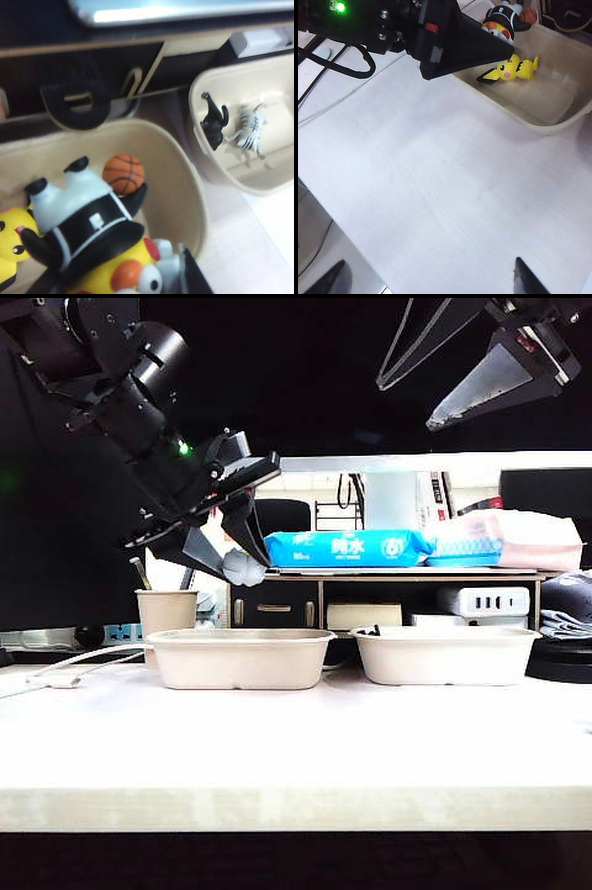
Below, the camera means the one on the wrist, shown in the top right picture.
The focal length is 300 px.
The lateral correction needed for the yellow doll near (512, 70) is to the right.
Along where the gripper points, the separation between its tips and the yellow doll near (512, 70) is 305 millimetres.
